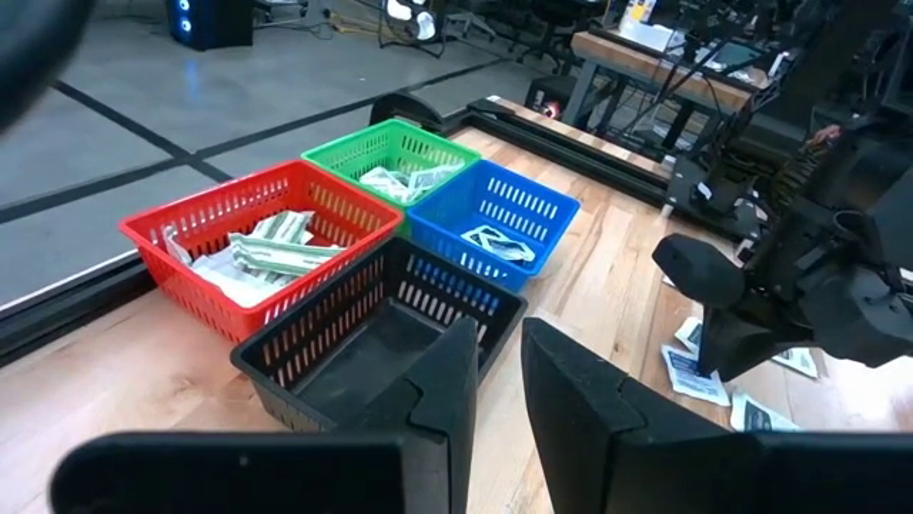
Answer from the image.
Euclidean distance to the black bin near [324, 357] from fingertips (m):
0.215
